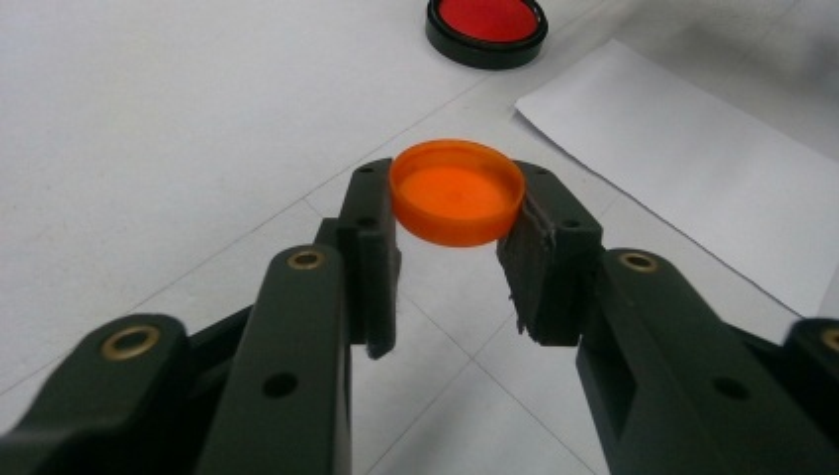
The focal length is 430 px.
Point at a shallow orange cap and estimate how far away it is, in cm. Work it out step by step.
Location: (456, 181)
Edges: (392, 193), (523, 193)
Span in pixels = 523 - 392 = 131 px
Physical span ≈ 3.1 cm
Depth = focal length · physical span / span in pixels = 430 · 3.1 / 131 = 10.2 cm
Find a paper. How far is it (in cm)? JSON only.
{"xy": [733, 183], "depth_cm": 20.0}
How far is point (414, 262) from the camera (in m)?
0.16
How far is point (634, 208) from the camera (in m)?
0.19
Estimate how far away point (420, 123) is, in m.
0.20
